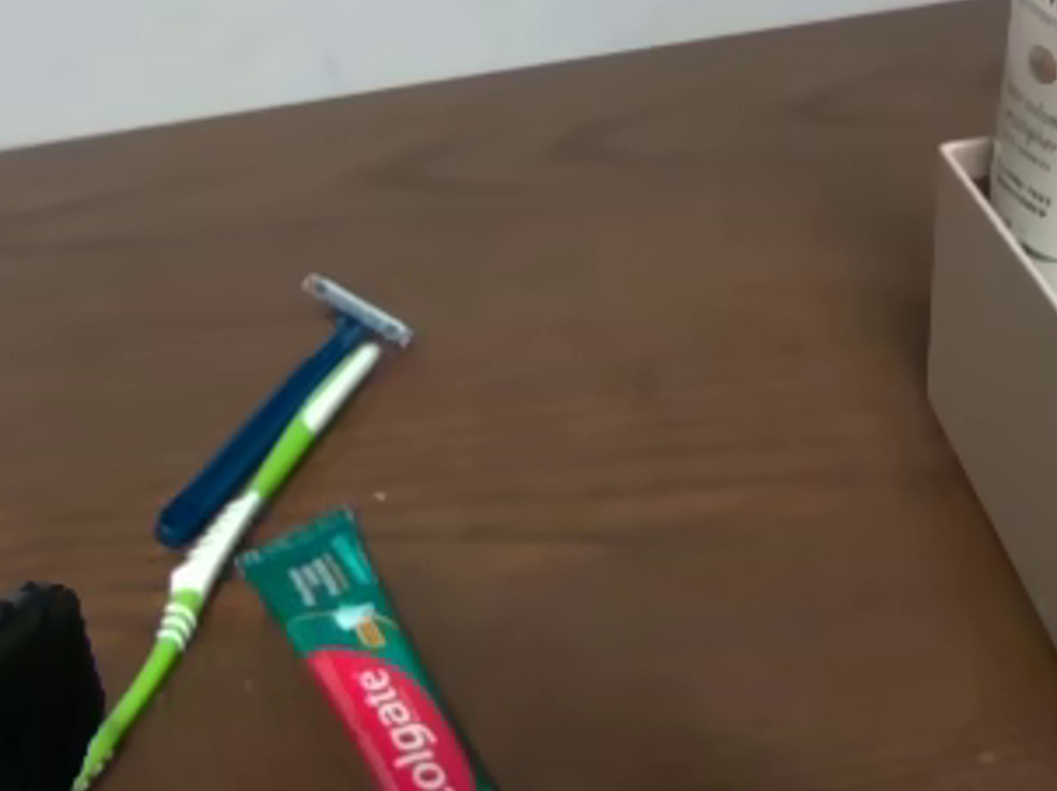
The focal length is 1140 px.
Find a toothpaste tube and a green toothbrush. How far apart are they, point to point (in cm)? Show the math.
Toothpaste tube: at (309, 575), depth ~ 31.4 cm
Green toothbrush: at (201, 565), depth ~ 32.1 cm
Offset in the image plane ~ 3.3 cm
Depth offset = 32.1 - 31.4 = 0.7 cm
Straight-line distance = sqrt(offset in the image plane**2 + depth offset**2) = sqrt(3.3**2 + 0.7**2) = 3.4 cm
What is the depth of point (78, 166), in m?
0.577
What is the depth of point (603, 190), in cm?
50.1
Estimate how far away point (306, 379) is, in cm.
39.2
